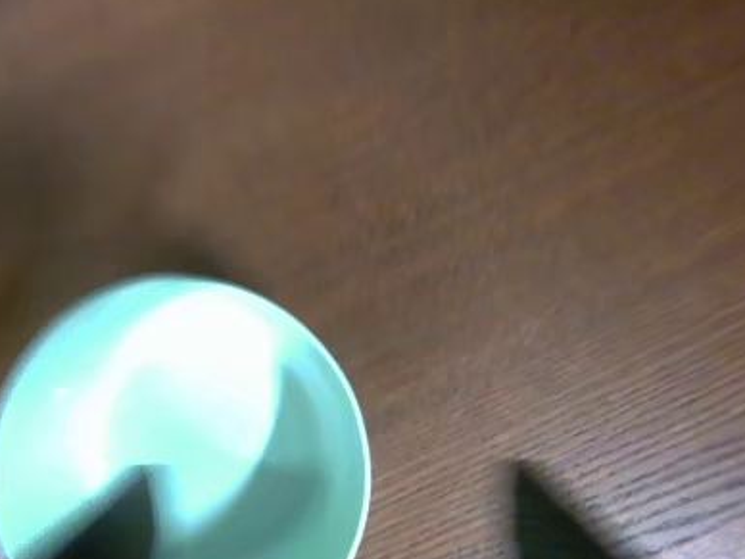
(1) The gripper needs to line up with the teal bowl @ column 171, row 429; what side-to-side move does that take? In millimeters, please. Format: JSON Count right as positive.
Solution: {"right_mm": -57}
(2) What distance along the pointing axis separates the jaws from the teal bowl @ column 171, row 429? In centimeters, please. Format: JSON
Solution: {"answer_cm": 11.9}
